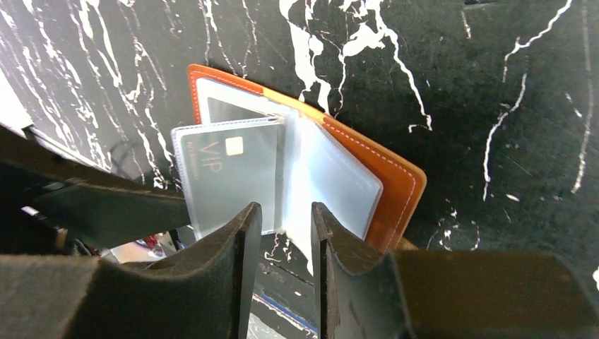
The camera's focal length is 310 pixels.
Prompt: Give me the range from the camera to the grey credit card at (226, 165). Report lengths in centimeters. Reply in plain English.
Response: Looks like 16.9 centimeters.

Prompt: I want to know how far point (109, 46) is from the camera. Report lengths in centimeters. Reply in plain English.
Response: The depth is 24.9 centimeters.

Prompt: How far does the card holder at (399, 187) lie from the point of view of this shot? Report lengths in centimeters. Reply in plain English.
Response: About 14.3 centimeters from the camera.

Prompt: What depth does the camera see point (564, 178) at? Report lengths in centimeters. Reply in plain English.
Response: Roughly 11.1 centimeters from the viewpoint.

Prompt: In the actual world, point (503, 147) is how far from the grey credit card at (226, 165)? Report lengths in centimeters. Reply in plain English.
Response: Looks like 13.0 centimeters.

Prompt: Guess how far point (540, 58) is from the lens. Report lengths in centimeters. Reply in plain English.
Response: It's about 9.9 centimeters away.

